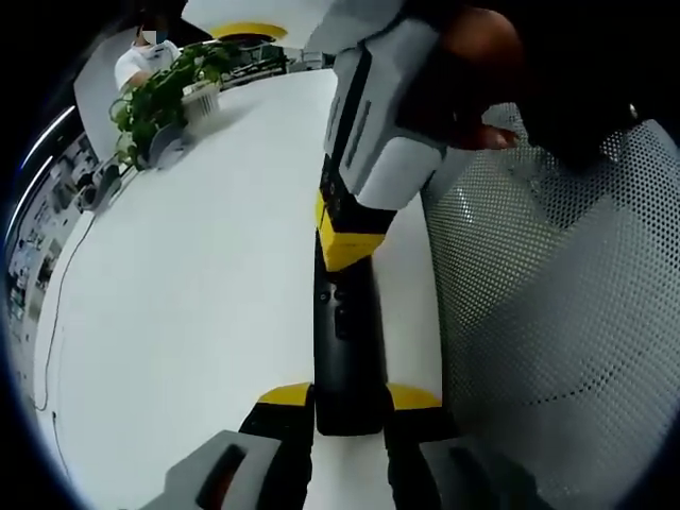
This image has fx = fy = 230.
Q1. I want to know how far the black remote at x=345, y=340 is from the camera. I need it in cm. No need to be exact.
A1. about 13cm

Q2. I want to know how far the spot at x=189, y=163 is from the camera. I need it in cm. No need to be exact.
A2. about 30cm

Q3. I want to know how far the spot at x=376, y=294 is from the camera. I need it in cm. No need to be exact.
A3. about 16cm

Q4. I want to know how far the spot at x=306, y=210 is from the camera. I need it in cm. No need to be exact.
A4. about 20cm

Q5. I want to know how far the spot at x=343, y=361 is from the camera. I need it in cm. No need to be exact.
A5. about 12cm

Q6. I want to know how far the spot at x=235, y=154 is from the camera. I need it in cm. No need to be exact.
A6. about 28cm

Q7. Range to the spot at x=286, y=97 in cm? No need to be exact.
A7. about 47cm

